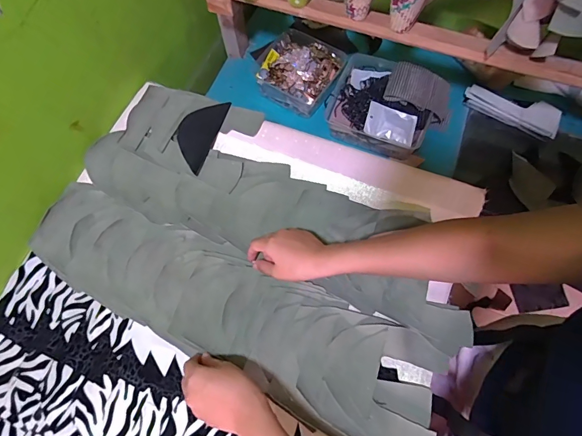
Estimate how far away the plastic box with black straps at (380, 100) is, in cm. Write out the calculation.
Endpoints: (336, 82), (447, 123)
True size ≈ 24.0 cm
Size in pixels = sqrt((447 - 336)^2 + (123 - 82)^2) = 118 px
Focal length ≈ 380 px
Depth = focal length * true size / size in pixels = 380 * 24.0 / 118 = 77.3 cm
